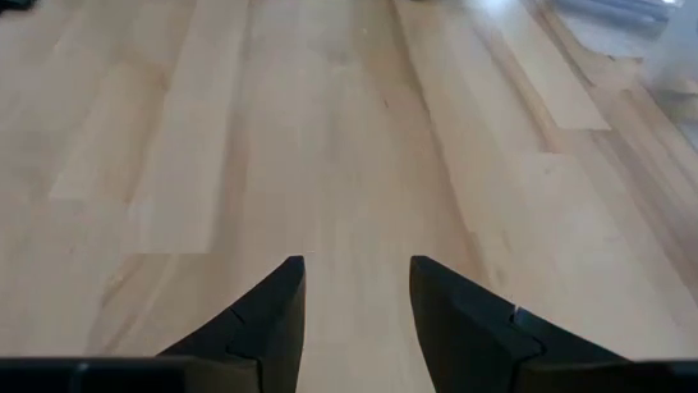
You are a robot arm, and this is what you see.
Input: Could you work out the distance between pixel 219,268 and pixel 22,17?
(1) 29.2 cm (2) 19.2 cm (3) 12.6 cm
Output: 1
Input: does pixel 494,275 sit further than 30 cm away from the lens
(1) Yes (2) No
Output: 2
Input: Please identify which of pixel 219,268 and pixel 22,17 is nearest the camera.
(1) pixel 219,268 (2) pixel 22,17
Output: 1
Input: Would you say pixel 35,199 is behind pixel 68,1, depth-wise, from the camera's view?
(1) No (2) Yes
Output: 1
Input: Which object lies further away from the lens, pixel 13,28 or pixel 366,160?
(1) pixel 13,28 (2) pixel 366,160
Output: 1
Input: what's the real distance pixel 494,275 to pixel 35,199
(1) 6.4 cm (2) 15.7 cm (3) 24.8 cm (4) 10.0 cm
Output: 3
